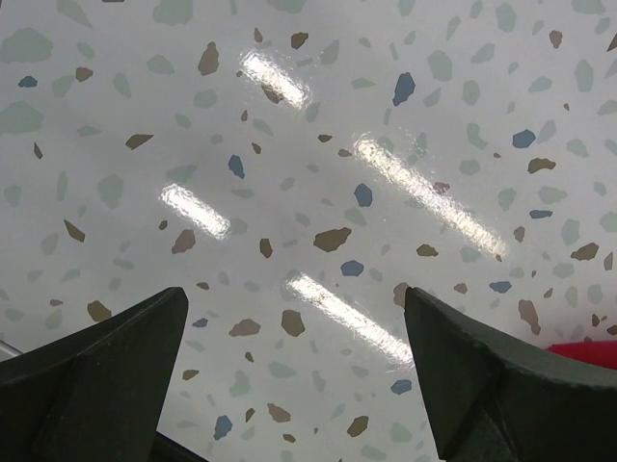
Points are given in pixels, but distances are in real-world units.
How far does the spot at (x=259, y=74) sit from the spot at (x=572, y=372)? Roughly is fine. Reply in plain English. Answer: A string stretched from the spot at (x=572, y=372) to the spot at (x=259, y=74) would measure 23cm.
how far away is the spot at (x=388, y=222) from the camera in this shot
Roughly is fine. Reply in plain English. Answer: The camera sees the spot at (x=388, y=222) at a depth of 26cm.
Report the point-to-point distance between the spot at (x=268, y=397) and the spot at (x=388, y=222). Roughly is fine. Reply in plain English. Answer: The spot at (x=268, y=397) and the spot at (x=388, y=222) sit about 16cm from each other.
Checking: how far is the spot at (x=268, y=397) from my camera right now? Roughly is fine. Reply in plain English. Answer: The z-distance from the camera to the spot at (x=268, y=397) is 28cm.
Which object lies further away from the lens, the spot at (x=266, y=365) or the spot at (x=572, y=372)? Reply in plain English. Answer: Measured from the camera, the farther of the spot at (x=266, y=365) and the spot at (x=572, y=372) is the spot at (x=266, y=365).
